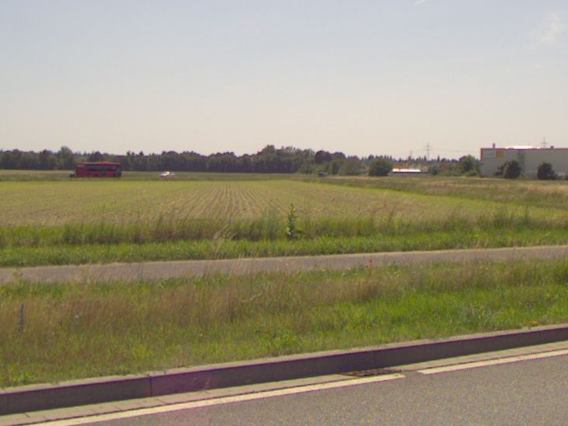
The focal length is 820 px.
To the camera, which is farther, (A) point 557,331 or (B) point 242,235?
(B) point 242,235

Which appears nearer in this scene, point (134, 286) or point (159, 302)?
point (159, 302)

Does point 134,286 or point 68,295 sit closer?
point 68,295

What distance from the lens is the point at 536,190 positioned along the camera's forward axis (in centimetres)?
5064

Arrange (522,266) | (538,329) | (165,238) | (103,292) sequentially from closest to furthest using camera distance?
(538,329), (103,292), (522,266), (165,238)

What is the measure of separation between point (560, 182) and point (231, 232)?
39.1 metres

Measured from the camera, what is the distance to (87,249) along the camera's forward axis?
44.8 ft

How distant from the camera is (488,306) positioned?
8249mm

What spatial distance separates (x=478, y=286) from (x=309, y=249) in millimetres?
5157

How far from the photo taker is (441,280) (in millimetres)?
10153

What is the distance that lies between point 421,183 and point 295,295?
7018cm

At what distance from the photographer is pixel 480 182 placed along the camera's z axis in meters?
65.0

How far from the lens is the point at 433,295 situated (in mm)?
9299

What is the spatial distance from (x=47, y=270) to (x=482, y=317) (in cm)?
647

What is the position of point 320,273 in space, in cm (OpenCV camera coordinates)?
(46, 76, 1098)

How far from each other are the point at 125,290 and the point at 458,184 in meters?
57.6

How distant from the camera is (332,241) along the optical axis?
51.8 ft

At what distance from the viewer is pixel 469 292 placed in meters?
9.57

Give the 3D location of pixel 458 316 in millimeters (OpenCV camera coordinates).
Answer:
(1664, 941, 8134)

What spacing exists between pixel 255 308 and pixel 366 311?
1142 mm

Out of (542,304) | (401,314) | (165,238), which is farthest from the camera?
(165,238)

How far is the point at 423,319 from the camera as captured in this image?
331 inches

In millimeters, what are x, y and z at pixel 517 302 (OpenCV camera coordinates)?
(2562, 934, 9328)
